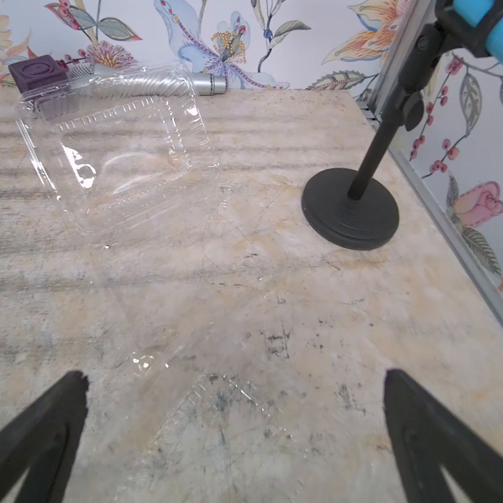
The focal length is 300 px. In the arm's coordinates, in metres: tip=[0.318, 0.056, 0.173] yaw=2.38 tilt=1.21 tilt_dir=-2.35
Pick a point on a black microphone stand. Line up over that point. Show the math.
Black microphone stand: pixel (349, 212)
Spot straight below the gripper: (222, 466)
Error right in the picture: about 0.141 m
Error up in the picture: about 0.222 m
Picture right, in the arm's axes = (cos(yaw), sin(yaw)) = (cos(2.38), sin(2.38)) = (-0.724, 0.690)
Picture up, in the arm's axes = (-sin(yaw), cos(yaw)) = (-0.690, -0.724)
Move = error right * picture right + error up * picture up = 0.141 * (-0.724, 0.690) + 0.222 * (-0.690, -0.724) = (-0.255, -0.063) m
New position = tip + move = (0.318, 0.056) + (-0.255, -0.063) = (0.063, -0.007) m
Length of the move = sqrt((-0.255)^2 + (-0.063)^2) = 0.263 m
Lined up already (within 0.02 m)? 0.263 >= 0.02, so no
